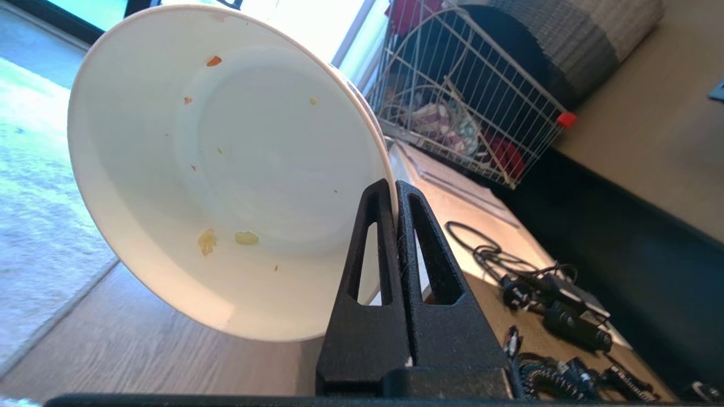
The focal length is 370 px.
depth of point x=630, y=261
683 millimeters.

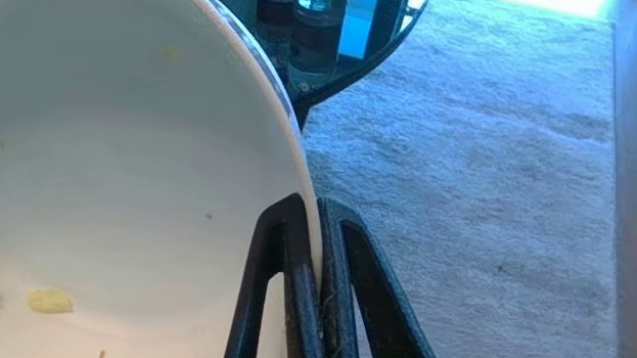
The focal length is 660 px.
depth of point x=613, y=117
1463 millimeters.

